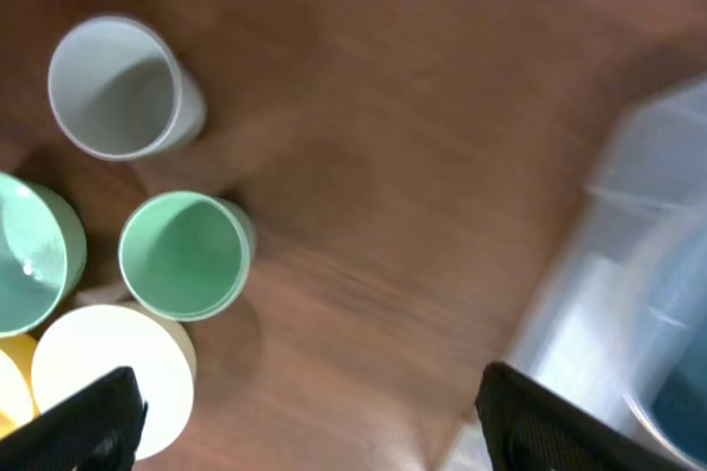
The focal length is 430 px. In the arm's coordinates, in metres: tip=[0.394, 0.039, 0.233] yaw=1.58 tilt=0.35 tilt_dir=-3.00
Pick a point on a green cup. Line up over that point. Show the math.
Green cup: at (187, 242)
Spot straight below the gripper: (329, 247)
Error right in the picture ≈ -0.110 m
Error up in the picture ≈ 0.003 m
Picture right, in the arm's axes = (cos(yaw), sin(yaw)) = (cos(1.58), sin(1.58)) = (-0.009, 1.000)
Picture up, in the arm's axes = (-sin(yaw), cos(yaw)) = (-1.000, -0.009)
Move = error right * picture right + error up * picture up = -0.110 * (-0.009, 1.000) + 0.003 * (-1.000, -0.009) = (-0.002, -0.110) m
Goal = tip + move = (0.394, 0.039) + (-0.002, -0.110) = (0.392, -0.071) m
Distance to move = sqrt((-0.002)^2 + (-0.110)^2) = 0.110 m
Lined up before moving (within 0.02 m)? 0.110 >= 0.02, so no
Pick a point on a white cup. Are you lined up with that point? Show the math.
White cup: at (126, 100)
Spot straight below the gripper: (329, 247)
Error right in the picture ≈ -0.152 m
Error up in the picture ≈ 0.110 m
Picture right, in the arm's axes = (cos(yaw), sin(yaw)) = (cos(1.58), sin(1.58)) = (-0.009, 1.000)
Picture up, in the arm's axes = (-sin(yaw), cos(yaw)) = (-1.000, -0.009)
Move = error right * picture right + error up * picture up = -0.152 * (-0.009, 1.000) + 0.110 * (-1.000, -0.009) = (-0.109, -0.153) m
Goal = tip + move = (0.394, 0.039) + (-0.109, -0.153) = (0.285, -0.114) m
Distance to move = sqrt((-0.109)^2 + (-0.153)^2) = 0.188 m
Lined up (within 0.02 m)? 0.188 >= 0.02, so no
